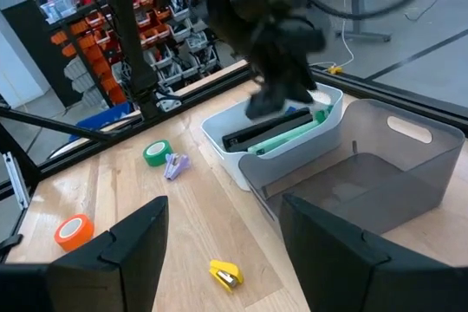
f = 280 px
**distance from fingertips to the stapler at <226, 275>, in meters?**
0.231 meters.

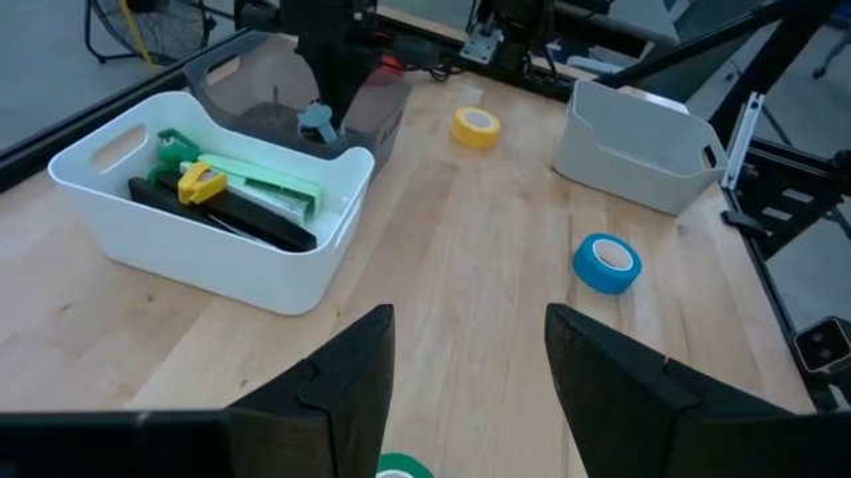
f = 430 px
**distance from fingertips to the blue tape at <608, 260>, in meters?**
0.361 meters.

